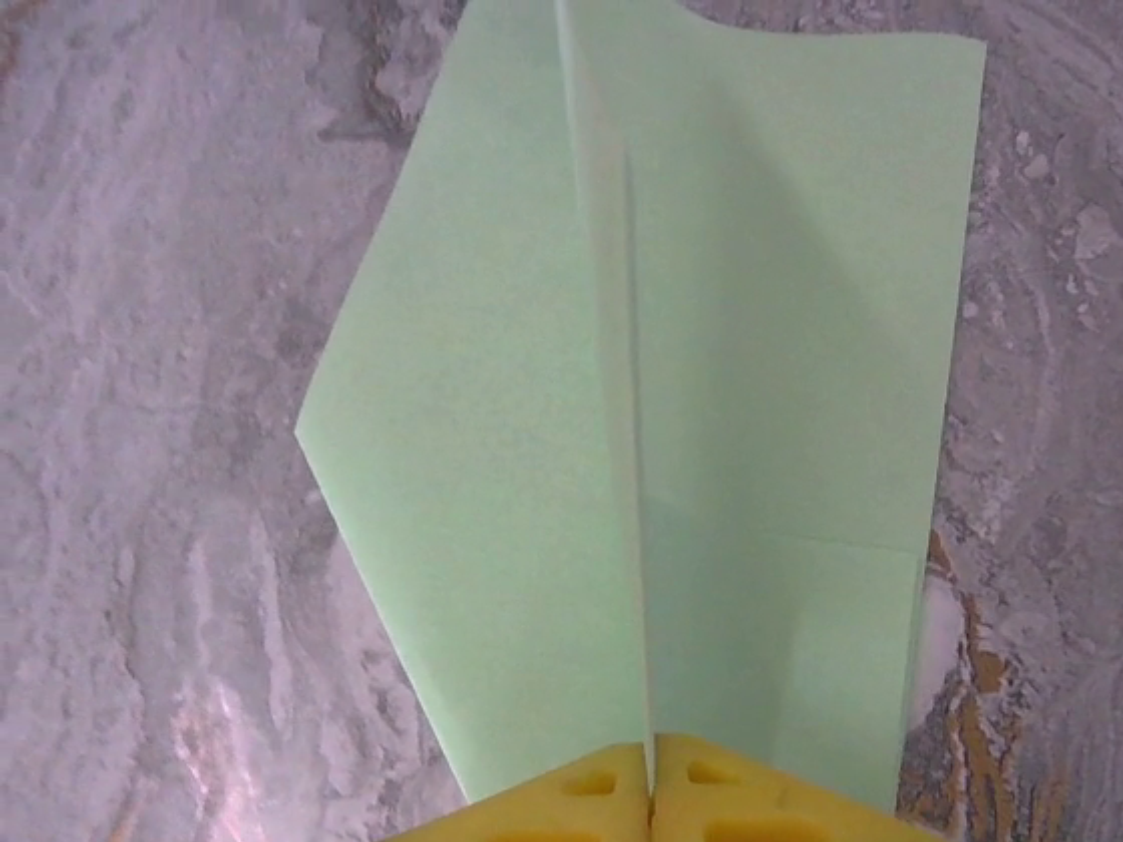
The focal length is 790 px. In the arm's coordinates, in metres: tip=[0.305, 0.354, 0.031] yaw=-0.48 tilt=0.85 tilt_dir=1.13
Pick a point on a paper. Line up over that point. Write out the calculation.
Paper: at (622, 415)
Where the gripper would land: (656, 782)
Gap right in the picture ≈ -0.004 m
Gap up in the picture ≈ 0.053 m
Picture right, in the arm's axes = (cos(yaw), sin(yaw)) = (cos(-0.48), sin(-0.48)) = (0.887, -0.462)
Picture up, in the arm's axes = (-sin(yaw), cos(yaw)) = (0.462, 0.887)
Move = gap right × picture right + gap up × picture up = -0.004 × (0.887, -0.462) + 0.053 × (0.462, 0.887) = (0.021, 0.049) m
Target = tip + move = (0.305, 0.354) + (0.021, 0.049) = (0.326, 0.403) m
Length of the move = √(0.021² + 0.049²) = 0.053 m
Lined up already (within 0.02 m)? 0.053 ≥ 0.02, so no
